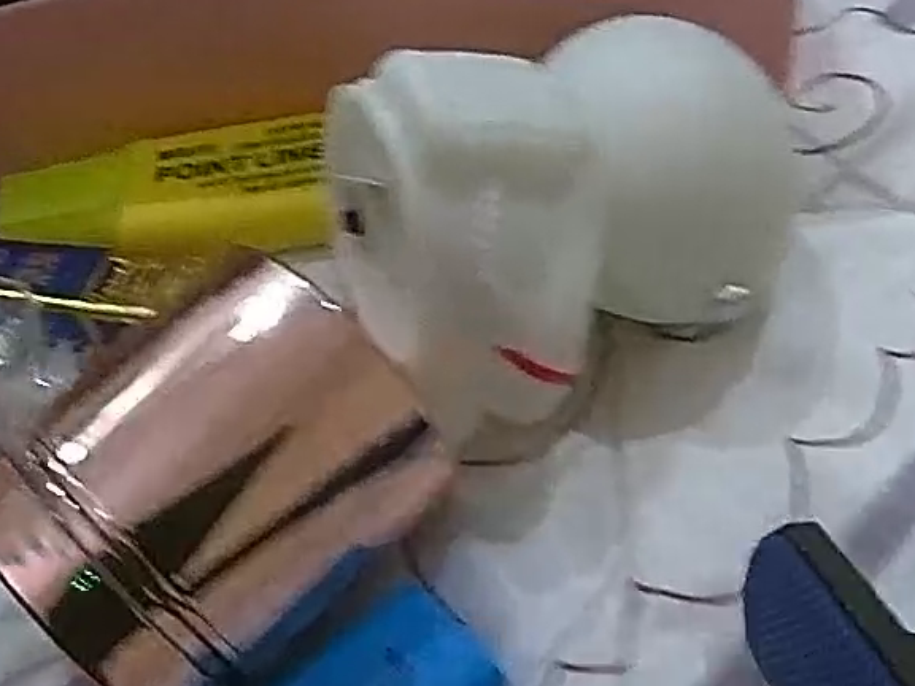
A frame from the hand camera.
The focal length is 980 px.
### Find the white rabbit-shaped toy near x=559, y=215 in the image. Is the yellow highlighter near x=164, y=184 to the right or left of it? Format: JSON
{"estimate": "left"}

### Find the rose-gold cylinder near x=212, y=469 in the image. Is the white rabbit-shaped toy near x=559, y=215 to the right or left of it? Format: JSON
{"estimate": "right"}

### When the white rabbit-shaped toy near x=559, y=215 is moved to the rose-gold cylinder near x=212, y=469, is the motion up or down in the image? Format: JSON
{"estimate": "down"}

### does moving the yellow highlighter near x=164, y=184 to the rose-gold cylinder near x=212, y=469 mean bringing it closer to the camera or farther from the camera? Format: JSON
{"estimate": "closer"}

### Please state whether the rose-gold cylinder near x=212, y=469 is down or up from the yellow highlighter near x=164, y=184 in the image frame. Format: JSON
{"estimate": "down"}

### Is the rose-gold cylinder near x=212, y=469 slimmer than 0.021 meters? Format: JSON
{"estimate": false}

